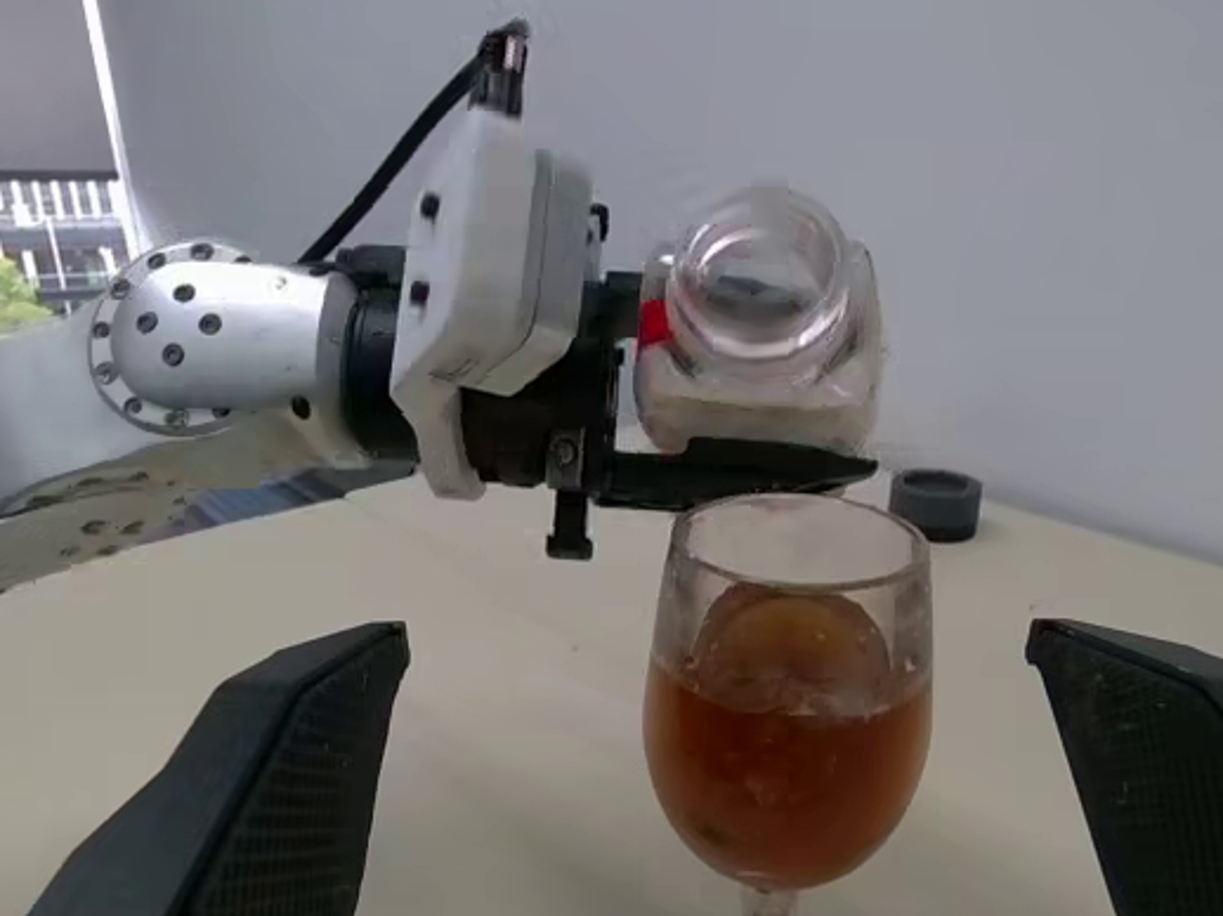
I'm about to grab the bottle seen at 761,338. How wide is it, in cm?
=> It measures about 5.4 centimeters.
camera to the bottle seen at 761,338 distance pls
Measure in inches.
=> I'd estimate 8.0 inches.
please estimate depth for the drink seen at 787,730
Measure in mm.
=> It's 198 millimeters away.
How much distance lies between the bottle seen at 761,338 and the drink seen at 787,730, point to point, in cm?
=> Approximately 8.5 centimeters.
